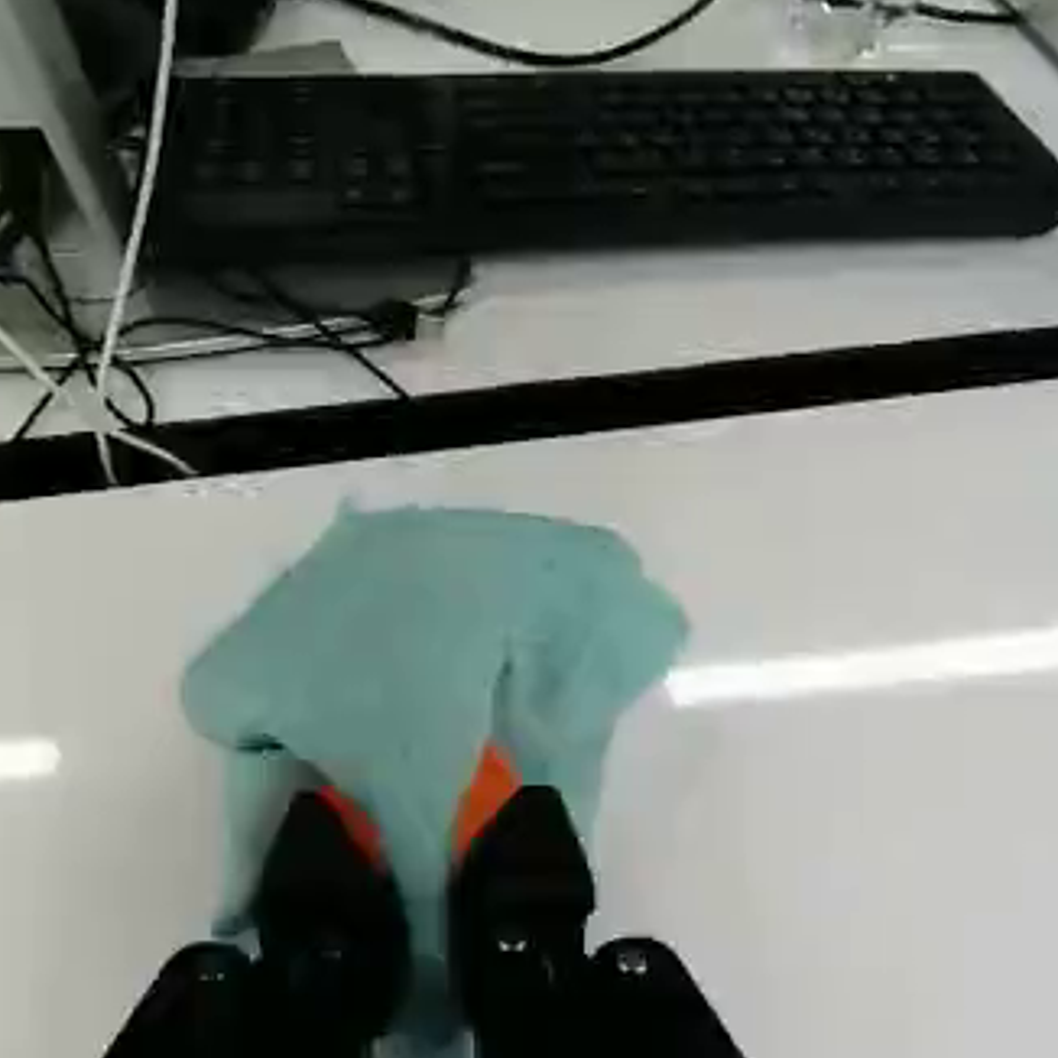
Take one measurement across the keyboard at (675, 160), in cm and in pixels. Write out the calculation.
Actual size ≈ 42.6 cm
Edges: (159, 173), (1048, 151)
Size in pixels = √((1048 − 159)² + (173 − 151)²) = 889 px
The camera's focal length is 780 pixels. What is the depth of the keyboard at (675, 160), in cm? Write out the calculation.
Distance from the camera = focal length × actual size / size in pixels = 780 × 42.6 / 889 = 37.4 cm
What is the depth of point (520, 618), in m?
0.154
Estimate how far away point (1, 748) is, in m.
0.273
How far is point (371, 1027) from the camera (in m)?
0.119
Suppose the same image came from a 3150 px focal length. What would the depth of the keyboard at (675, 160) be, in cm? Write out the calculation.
Distance from the camera = focal length × actual size / size in pixels = 3150 × 42.6 / 889 = 150.9 cm
